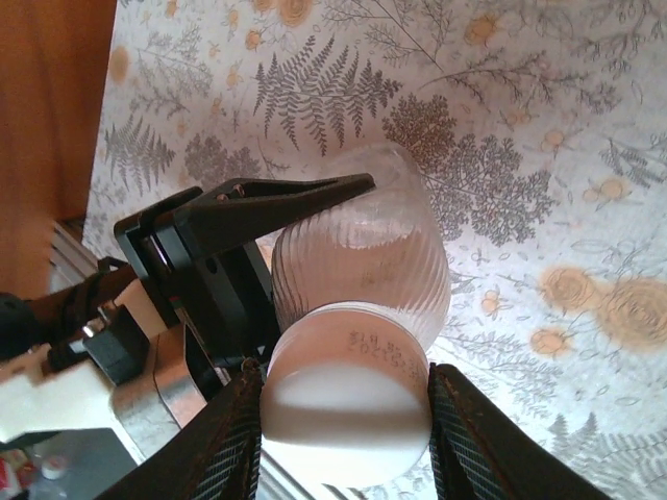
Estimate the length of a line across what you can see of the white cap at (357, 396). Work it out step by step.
Physical size: about 3.6 cm
Endpoints: (262, 396), (426, 396)
Apparent size = 426 - 262 = 164 px
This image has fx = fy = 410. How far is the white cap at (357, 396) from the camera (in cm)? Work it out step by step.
Distance from the camera = focal length * physical size / apparent size = 410 * 3.6 / 164 = 9.0 cm
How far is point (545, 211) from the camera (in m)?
0.27
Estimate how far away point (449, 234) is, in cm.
30.6
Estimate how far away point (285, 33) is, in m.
0.37
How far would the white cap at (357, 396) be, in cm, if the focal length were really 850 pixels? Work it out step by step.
Distance from the camera = focal length * physical size / apparent size = 850 * 3.6 / 164 = 18.7 cm
